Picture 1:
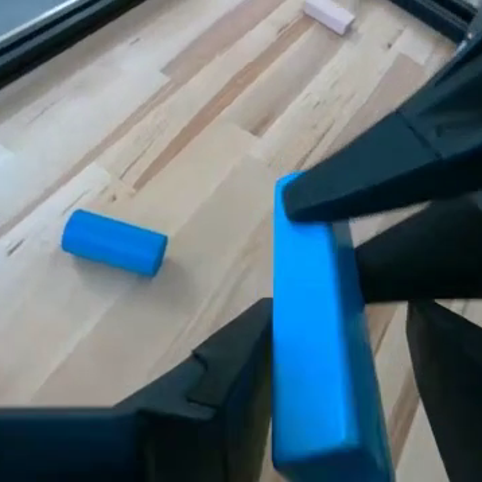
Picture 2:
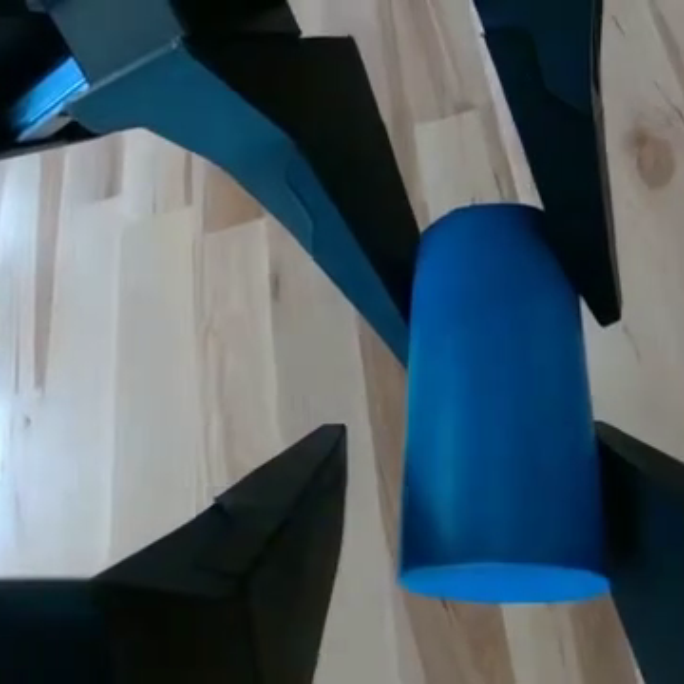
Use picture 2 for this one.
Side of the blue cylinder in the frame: right.
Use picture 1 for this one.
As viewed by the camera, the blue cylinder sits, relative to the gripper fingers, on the left.
